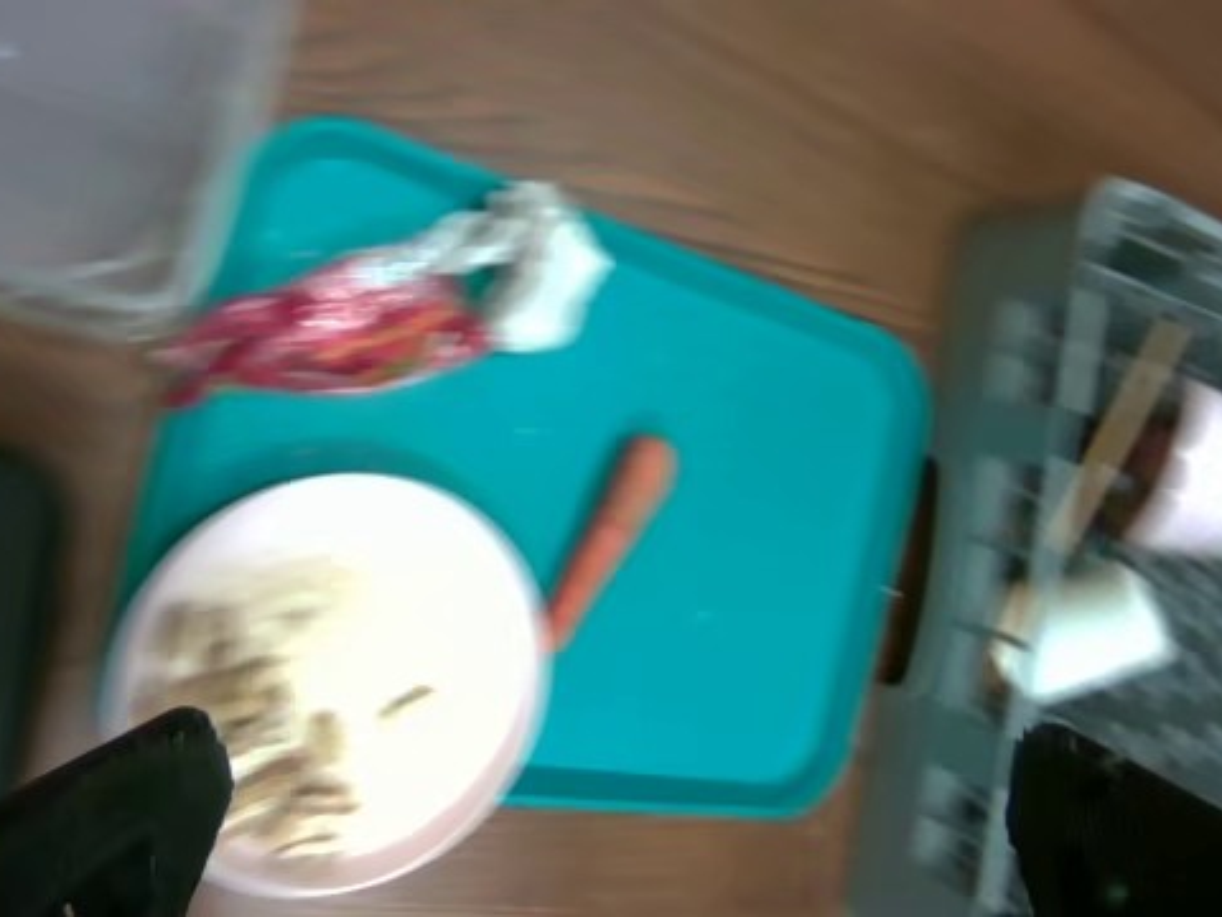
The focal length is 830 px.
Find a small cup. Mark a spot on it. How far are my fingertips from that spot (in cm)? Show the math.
Where the fingertips would meet: pixel (610, 754), depth ≈ 9.5 cm
Small cup: pixel (1088, 627), depth ≈ 48.4 cm
Forward = object depth - fingertip depth = 48.4 - 9.5 = 38.9 cm
Right of the fingertips ≈ 27.8 cm
Down from the fingertips ≈ 6.4 cm
Total distance = √(forward² + right² + down²) = √(38.9² + 27.8² + 6.4²) = 48.2 cm
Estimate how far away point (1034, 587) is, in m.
0.47
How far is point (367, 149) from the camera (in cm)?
37.5
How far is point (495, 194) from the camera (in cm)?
40.1
